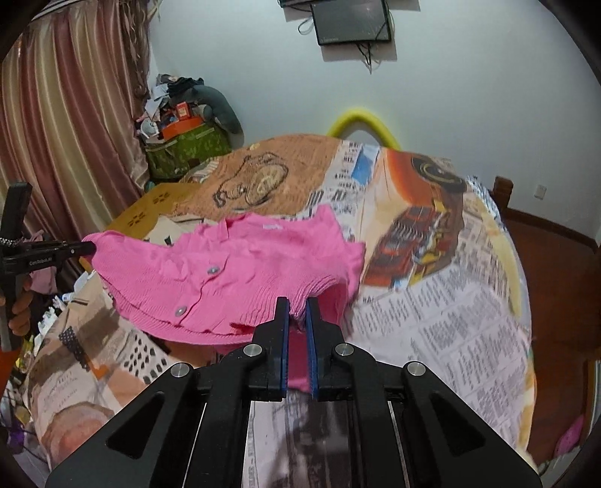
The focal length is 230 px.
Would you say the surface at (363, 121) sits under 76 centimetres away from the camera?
no
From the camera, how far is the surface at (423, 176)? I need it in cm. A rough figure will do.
It's about 45 centimetres away.
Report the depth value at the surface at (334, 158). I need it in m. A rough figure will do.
Looks like 0.57 metres.
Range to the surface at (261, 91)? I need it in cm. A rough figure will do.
It's about 126 centimetres away.
